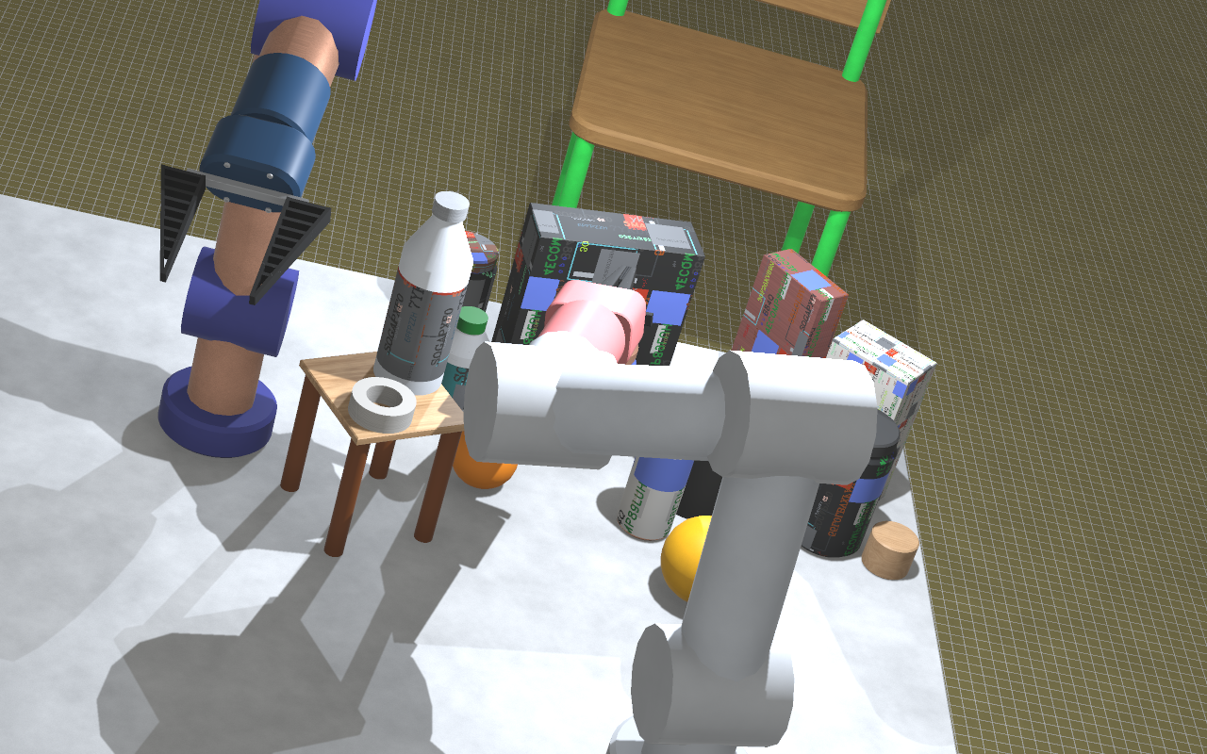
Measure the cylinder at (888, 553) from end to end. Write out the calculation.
Actual span ~ 5.5 cm
Opposite edges: (880, 576), (900, 524)
Span in pixels = sqrt((900 - 880)**2 + (576 - 524)**2) = 56 px
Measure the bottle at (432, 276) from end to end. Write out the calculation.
Actual span ~ 18.2 cm
Opposite edges: (404, 384), (454, 192)
Span in pixels = sqrt((454 - 404)**2 + (384 - 192)**2) = 198 px
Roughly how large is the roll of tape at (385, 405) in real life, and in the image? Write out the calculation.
Actual span ~ 5.5 cm
Opposite edges: (351, 397), (413, 413)
Span in pixels = sqrt((413 - 351)**2 + (413 - 397)**2) = 64 px
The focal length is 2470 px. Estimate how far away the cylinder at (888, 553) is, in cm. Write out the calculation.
Distance from the camera = focal length * actual span / span in pixels = 2470 * 5.5 / 56 = 242.6 cm
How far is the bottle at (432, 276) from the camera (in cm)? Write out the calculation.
Distance from the camera = focal length * actual span / span in pixels = 2470 * 18.2 / 198 = 227.0 cm
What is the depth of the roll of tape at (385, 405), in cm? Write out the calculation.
Distance from the camera = focal length * actual span / span in pixels = 2470 * 5.5 / 64 = 212.3 cm
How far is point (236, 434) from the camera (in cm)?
224.5
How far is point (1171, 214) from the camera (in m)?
4.83
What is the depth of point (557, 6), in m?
4.90
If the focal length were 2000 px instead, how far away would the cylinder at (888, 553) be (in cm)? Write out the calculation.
Distance from the camera = focal length * actual span / span in pixels = 2000 * 5.5 / 56 = 196.4 cm
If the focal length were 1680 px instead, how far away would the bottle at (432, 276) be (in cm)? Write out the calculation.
Distance from the camera = focal length * actual span / span in pixels = 1680 * 18.2 / 198 = 154.4 cm
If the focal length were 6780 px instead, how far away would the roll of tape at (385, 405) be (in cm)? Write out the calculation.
Distance from the camera = focal length * actual span / span in pixels = 6780 * 5.5 / 64 = 582.7 cm
